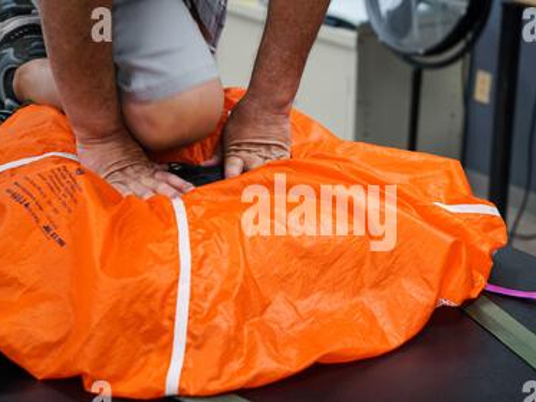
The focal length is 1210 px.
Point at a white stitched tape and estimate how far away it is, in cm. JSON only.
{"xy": [180, 300], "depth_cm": 176.4}
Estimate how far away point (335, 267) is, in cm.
189.1
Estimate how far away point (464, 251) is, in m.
1.94
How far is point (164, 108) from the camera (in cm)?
203.9
